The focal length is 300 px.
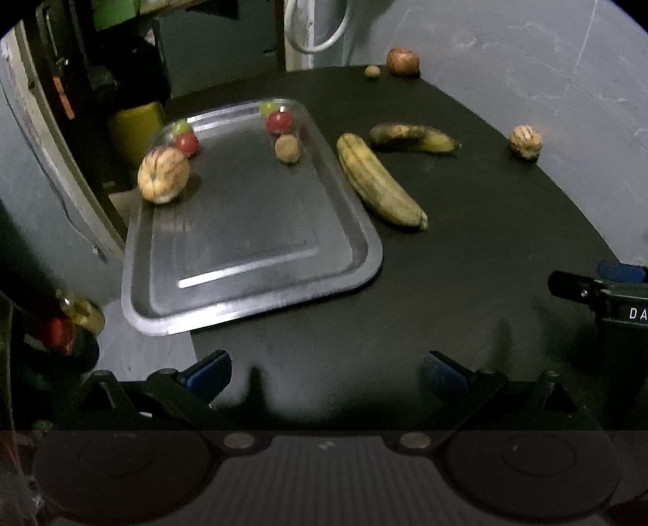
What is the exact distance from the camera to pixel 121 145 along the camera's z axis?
4.188ft

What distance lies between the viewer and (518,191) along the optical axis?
30.9 centimetres

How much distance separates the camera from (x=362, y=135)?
34.2 cm

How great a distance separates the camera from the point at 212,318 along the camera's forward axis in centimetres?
19.4

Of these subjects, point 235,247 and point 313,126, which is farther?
point 313,126

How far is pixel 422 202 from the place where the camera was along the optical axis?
0.281m

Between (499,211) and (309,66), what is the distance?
0.724m

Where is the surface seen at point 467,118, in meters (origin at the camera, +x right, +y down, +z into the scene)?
(0.231, -0.267, 0.406)

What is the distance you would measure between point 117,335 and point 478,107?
1.329 meters

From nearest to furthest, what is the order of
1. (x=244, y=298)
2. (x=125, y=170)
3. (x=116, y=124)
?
(x=244, y=298)
(x=116, y=124)
(x=125, y=170)

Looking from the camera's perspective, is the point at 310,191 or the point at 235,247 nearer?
the point at 235,247

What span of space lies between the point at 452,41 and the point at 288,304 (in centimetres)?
54.1

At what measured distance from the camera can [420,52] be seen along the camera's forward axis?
45.9 cm

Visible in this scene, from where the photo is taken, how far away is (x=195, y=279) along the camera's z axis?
0.225 metres

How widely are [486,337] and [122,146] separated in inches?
73.05

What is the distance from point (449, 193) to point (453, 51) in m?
0.349

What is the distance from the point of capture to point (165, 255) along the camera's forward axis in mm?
235

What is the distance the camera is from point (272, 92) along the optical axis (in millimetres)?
409

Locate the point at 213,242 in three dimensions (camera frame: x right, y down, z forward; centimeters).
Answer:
(-9.8, -3.2, 24.5)

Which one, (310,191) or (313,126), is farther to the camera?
(313,126)

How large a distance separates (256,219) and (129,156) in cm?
168.3

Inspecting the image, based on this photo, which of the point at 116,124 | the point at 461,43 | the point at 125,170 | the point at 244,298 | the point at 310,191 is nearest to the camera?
the point at 244,298

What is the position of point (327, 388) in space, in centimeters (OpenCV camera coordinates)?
(0.0, 7.1, 18.6)
